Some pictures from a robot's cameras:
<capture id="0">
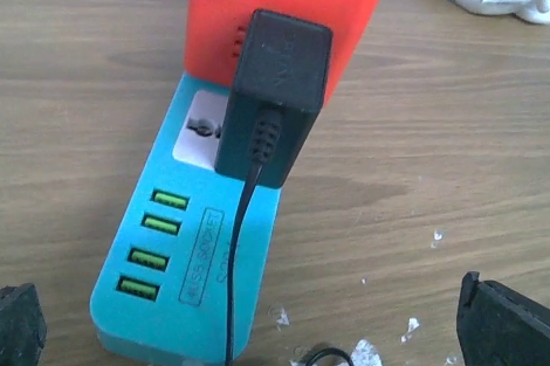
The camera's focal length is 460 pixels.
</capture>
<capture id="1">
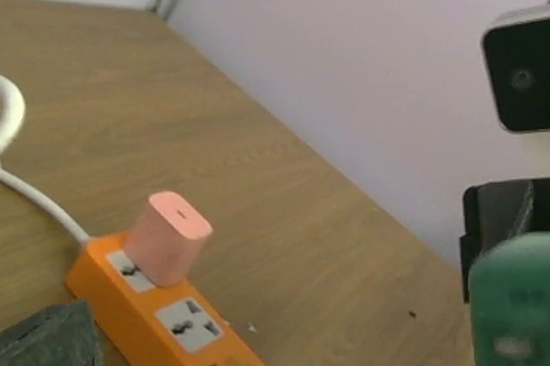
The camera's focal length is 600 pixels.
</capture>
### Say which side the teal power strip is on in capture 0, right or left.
left

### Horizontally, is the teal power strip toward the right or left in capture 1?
right

